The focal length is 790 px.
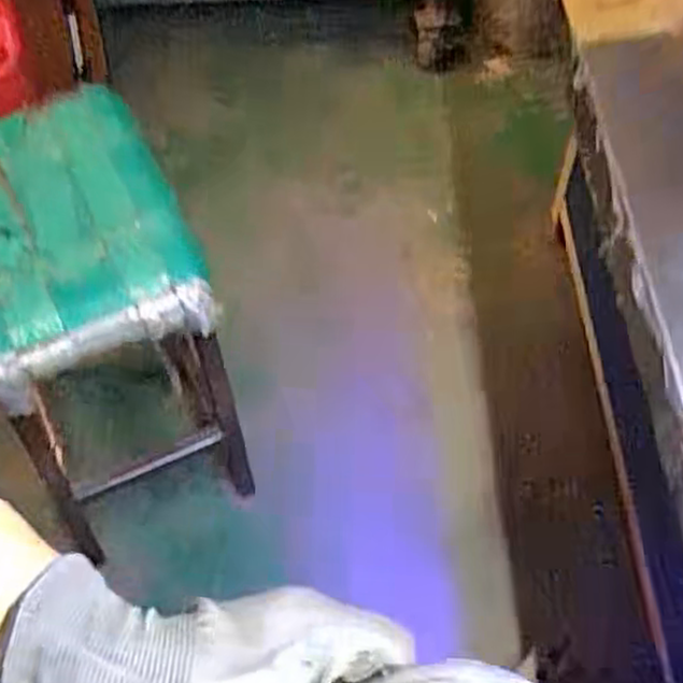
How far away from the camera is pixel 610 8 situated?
0.830 m

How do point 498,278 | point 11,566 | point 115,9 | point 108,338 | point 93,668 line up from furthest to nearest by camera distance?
point 115,9 → point 498,278 → point 108,338 → point 11,566 → point 93,668

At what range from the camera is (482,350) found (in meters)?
1.419

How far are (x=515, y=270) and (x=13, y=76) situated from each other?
0.934 m

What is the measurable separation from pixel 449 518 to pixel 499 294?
43.3cm

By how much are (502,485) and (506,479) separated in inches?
0.53

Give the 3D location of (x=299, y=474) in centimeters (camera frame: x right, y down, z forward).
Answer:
(-8.3, 26.0, 154.0)

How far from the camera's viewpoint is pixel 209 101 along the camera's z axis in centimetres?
145.6

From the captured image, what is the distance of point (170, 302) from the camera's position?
0.823 m

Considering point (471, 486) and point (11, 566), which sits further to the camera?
point (471, 486)

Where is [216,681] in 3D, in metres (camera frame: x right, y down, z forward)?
(-0.045, 0.123, 0.284)

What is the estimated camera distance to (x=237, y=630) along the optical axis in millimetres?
302

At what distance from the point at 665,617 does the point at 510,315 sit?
0.889m

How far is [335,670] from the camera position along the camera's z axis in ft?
0.987

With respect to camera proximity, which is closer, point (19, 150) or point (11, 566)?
point (11, 566)

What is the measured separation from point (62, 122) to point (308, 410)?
0.736m

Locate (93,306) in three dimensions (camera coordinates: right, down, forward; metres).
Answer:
(-0.271, -0.039, 0.839)

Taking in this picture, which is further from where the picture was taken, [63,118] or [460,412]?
[460,412]

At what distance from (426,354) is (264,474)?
1.304 ft

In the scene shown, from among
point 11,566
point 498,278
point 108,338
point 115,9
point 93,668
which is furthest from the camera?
point 115,9

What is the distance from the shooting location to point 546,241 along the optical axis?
1293 millimetres

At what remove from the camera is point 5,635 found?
0.981 ft

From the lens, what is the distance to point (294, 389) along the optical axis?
1.514 m
